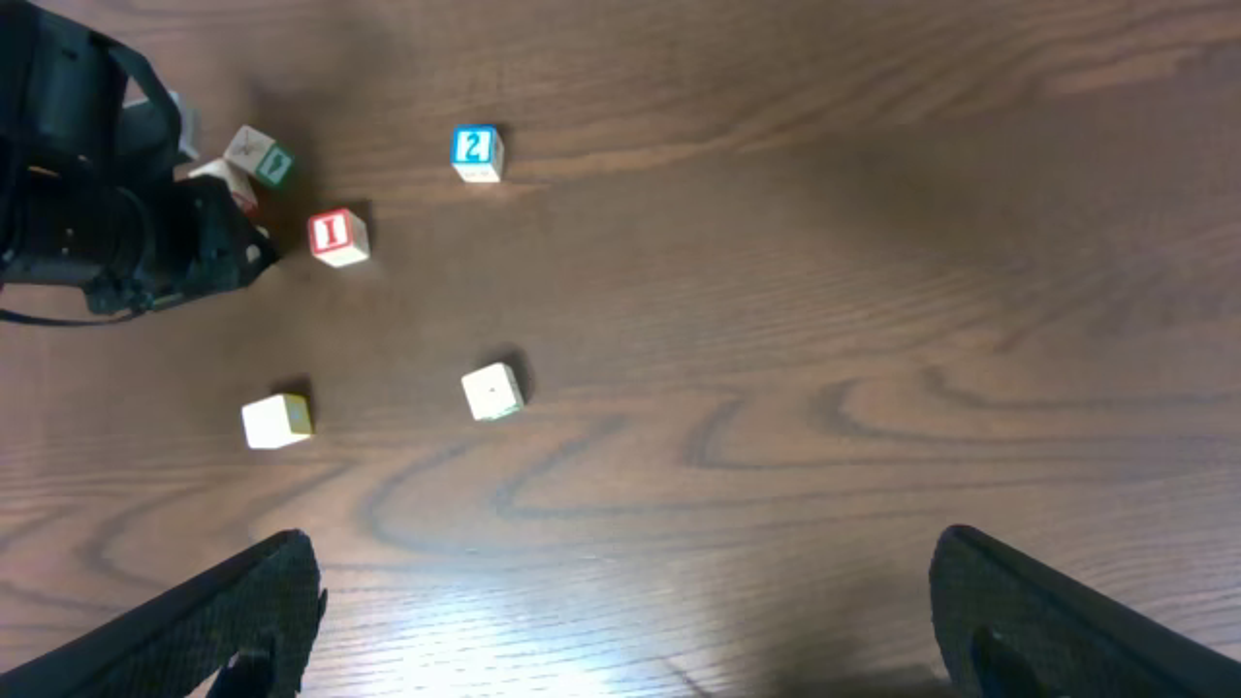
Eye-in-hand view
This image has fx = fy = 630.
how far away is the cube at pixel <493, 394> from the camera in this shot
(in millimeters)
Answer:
Maybe 423 millimeters.
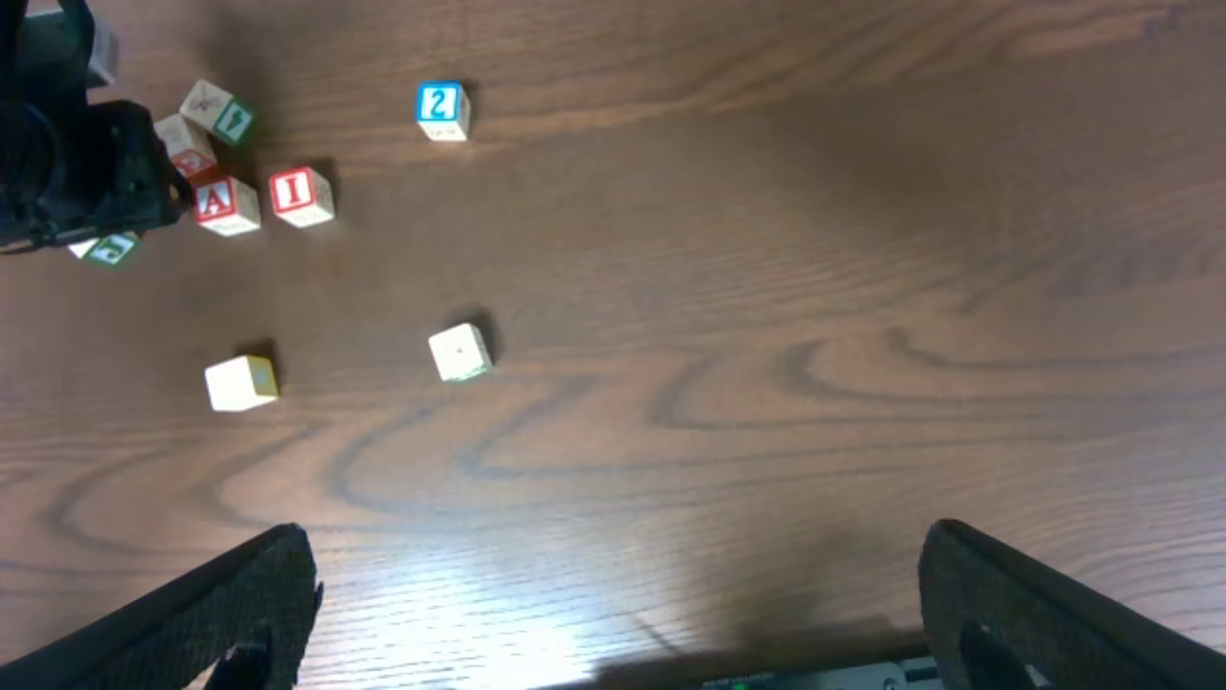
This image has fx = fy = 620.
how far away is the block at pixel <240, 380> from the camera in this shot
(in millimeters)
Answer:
Maybe 421 millimeters.
